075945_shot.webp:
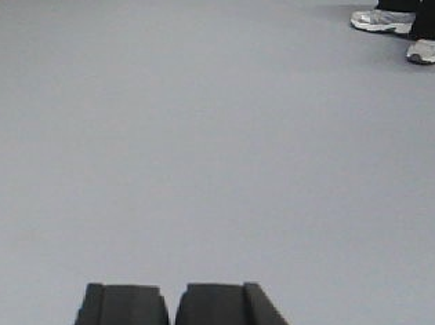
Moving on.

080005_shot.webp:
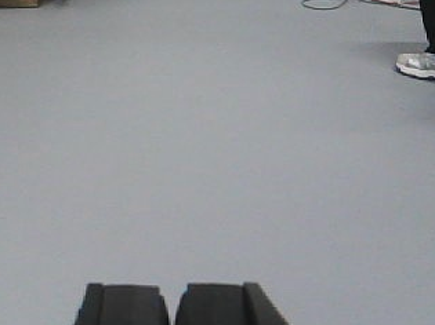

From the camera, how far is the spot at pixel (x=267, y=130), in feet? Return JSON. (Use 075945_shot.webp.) {"value_ft": 7}
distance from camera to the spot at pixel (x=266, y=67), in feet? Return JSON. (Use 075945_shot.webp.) {"value_ft": 8}
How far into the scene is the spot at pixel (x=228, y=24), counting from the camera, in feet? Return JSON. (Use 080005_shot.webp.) {"value_ft": 9}
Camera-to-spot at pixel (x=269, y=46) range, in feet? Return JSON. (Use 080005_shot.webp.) {"value_ft": 9}
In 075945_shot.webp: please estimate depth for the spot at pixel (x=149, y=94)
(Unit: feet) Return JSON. {"value_ft": 7}
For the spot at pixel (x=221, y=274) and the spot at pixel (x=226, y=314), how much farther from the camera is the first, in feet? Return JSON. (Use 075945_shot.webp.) {"value_ft": 5}
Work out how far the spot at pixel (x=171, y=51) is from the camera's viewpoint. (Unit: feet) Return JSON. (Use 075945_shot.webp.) {"value_ft": 8}
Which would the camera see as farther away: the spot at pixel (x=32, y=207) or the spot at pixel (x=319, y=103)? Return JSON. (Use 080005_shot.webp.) {"value": "spot at pixel (x=319, y=103)"}
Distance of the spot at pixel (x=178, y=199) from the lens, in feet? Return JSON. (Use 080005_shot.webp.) {"value_ft": 6}
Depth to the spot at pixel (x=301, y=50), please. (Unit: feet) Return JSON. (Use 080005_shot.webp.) {"value_ft": 9}
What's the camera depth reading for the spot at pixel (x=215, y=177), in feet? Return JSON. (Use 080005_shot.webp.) {"value_ft": 6}
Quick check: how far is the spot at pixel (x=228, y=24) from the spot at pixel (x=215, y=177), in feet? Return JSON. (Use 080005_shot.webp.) {"value_ft": 4}
